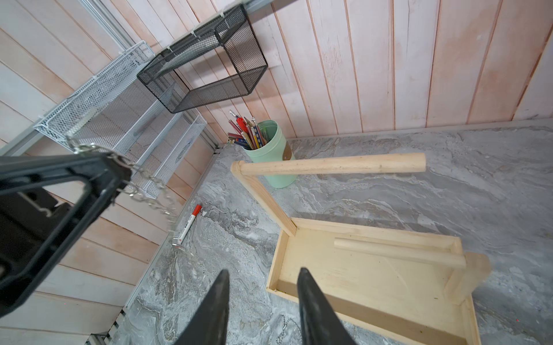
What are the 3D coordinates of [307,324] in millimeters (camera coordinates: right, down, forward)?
(17, 56, 75)

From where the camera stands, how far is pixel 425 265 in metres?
0.324

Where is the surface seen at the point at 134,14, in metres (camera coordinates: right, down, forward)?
(-0.378, -0.424, 0.560)

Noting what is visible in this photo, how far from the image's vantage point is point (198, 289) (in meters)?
0.512

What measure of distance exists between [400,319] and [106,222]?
0.784 metres

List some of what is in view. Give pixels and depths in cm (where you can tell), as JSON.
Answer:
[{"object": "necklace", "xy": [156, 203]}, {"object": "stand", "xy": [359, 269], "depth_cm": 36.5}, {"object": "cup", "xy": [275, 155], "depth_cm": 48.4}]

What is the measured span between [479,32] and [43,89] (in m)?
0.941

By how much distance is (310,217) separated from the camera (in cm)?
47.7

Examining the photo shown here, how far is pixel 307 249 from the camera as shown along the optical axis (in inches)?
17.05

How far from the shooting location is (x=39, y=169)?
3.47 inches

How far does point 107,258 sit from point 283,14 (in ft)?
2.695

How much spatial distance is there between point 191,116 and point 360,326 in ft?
2.422

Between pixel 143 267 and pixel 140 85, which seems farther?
pixel 143 267

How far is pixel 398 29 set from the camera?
36.8cm

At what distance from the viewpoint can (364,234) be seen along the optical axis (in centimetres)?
38.3

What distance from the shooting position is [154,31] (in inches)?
22.76

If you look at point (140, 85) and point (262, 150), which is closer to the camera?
point (262, 150)

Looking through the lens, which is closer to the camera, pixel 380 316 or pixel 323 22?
pixel 380 316
